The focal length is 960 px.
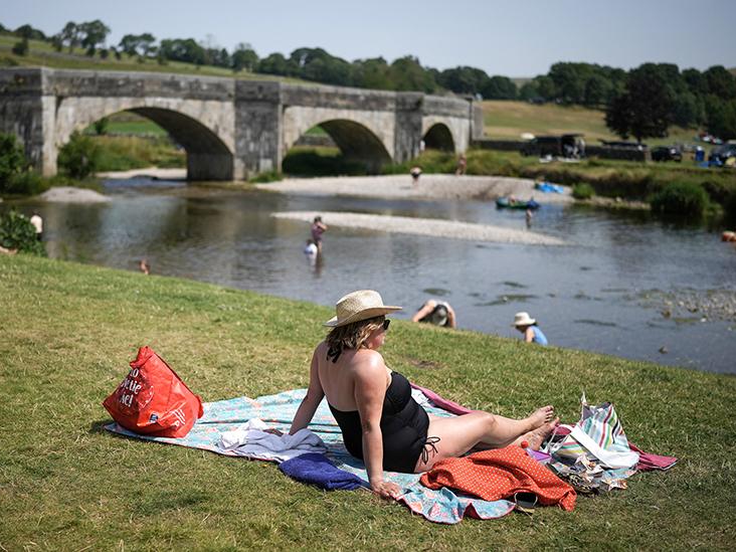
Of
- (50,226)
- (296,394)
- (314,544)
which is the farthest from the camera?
(50,226)

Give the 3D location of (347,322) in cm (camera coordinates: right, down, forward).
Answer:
(-13, 29, 602)

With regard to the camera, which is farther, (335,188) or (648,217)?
(335,188)

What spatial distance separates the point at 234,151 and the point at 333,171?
1136 centimetres

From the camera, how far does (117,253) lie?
2335 centimetres

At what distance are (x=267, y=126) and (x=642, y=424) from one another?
37.4 metres

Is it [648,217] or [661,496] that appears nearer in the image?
[661,496]

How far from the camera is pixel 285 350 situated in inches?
380

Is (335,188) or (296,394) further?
(335,188)

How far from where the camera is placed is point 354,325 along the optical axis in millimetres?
6033

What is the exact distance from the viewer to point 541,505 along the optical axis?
5.82m

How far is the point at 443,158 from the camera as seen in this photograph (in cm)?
5340

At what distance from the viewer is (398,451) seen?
20.0 feet

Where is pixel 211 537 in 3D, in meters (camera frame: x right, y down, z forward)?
(-0.83, 1.39, 5.09)

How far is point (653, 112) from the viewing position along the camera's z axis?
233 feet

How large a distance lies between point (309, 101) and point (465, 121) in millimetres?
17388

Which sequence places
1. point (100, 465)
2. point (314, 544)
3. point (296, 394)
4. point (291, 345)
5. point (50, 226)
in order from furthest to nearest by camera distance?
point (50, 226), point (291, 345), point (296, 394), point (100, 465), point (314, 544)

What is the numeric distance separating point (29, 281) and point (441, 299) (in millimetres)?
9493

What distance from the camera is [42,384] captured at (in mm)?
7664

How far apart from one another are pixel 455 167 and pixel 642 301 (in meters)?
32.2

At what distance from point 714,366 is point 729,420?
658cm

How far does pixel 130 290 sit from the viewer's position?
1227cm

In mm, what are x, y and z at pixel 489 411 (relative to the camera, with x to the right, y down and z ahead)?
(996, 1118, 7995)
